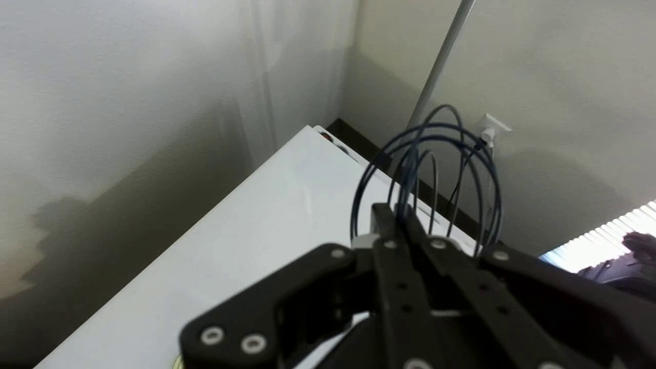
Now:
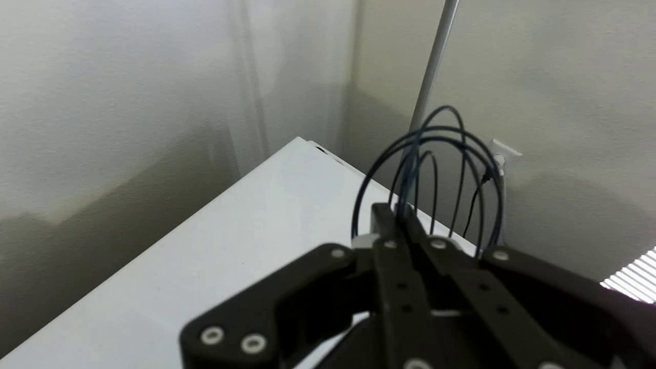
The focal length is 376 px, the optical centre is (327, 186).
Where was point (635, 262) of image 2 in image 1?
[601, 227]
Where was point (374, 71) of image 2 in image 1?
[377, 37]
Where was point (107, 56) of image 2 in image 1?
[129, 57]
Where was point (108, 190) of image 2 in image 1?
[133, 169]
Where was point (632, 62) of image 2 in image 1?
[620, 61]
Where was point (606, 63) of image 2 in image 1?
[596, 59]
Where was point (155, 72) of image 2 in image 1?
[171, 63]
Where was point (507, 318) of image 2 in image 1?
on the gripper
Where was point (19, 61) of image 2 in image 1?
[55, 73]
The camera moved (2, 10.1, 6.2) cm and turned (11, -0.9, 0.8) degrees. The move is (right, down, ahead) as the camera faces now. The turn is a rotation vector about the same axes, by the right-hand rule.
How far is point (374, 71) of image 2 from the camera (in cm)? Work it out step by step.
Same point in image 1: (377, 37)
Lens distortion: small
Corrected for the turn = (377, 37) rotated by (-11, 0.9, -0.8) degrees = (379, 115)
Parallax in y = 115 - 71 = 44 px
Pixels from centre = 115 - 186 = -71 px
Depth = (focal length × move down - pixels from centre × move ahead) / parallax = (376 × 10.1 - (-71) × 6.2) / 44 = (3797.6 - (-440.2)) / 44 = 4237.8 / 44 = 96.3 cm
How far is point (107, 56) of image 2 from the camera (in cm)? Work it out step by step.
Same point in image 1: (129, 57)
Lens distortion: small
Corrected for the turn = (129, 57) rotated by (-11, 0.9, -0.8) degrees = (144, 137)
Parallax in y = 137 - 56 = 81 px
Pixels from centre = 137 - 186 = -49 px
Depth = (focal length × move down - pixels from centre × move ahead) / parallax = (376 × 10.1 - (-49) × 6.2) / 81 = (3797.6 - (-303.8)) / 81 = 4101.4 / 81 = 50.6 cm
